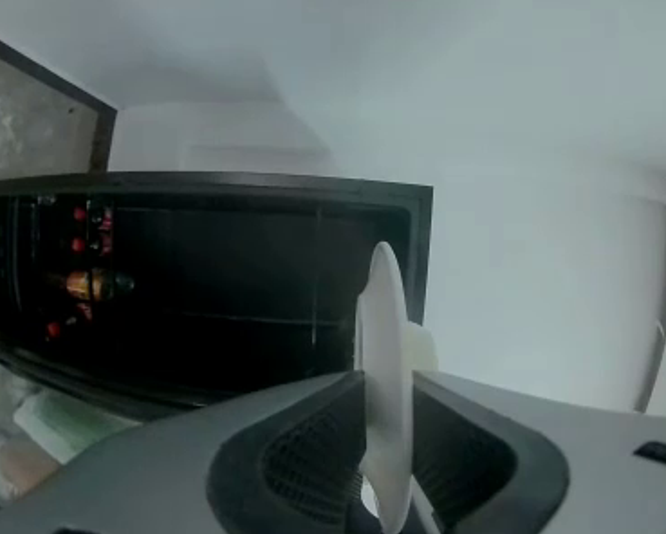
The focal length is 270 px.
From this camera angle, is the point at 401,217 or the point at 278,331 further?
the point at 278,331

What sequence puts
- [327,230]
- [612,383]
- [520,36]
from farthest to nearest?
[612,383] → [327,230] → [520,36]

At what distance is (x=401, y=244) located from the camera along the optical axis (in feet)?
1.259

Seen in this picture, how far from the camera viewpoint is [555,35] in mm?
272

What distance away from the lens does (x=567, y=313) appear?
843mm

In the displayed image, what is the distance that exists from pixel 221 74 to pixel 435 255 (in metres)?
0.794

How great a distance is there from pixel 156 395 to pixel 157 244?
1.395 ft

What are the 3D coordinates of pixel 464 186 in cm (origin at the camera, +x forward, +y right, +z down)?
(78.5, 42.1, -26.0)

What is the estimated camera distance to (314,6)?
34.0 cm

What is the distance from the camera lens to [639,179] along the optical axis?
2.384ft

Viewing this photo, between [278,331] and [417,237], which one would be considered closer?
[417,237]

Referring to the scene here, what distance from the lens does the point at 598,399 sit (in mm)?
911

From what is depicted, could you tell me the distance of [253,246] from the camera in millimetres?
673

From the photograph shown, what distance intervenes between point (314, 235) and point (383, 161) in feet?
1.099

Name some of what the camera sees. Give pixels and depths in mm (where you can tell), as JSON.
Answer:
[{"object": "fridge", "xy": [201, 284], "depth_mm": 689}, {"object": "plate", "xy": [381, 385]}]

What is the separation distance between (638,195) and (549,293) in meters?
0.718

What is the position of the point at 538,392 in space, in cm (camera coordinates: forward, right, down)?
(89.8, 83.4, 55.8)

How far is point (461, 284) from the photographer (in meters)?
0.835
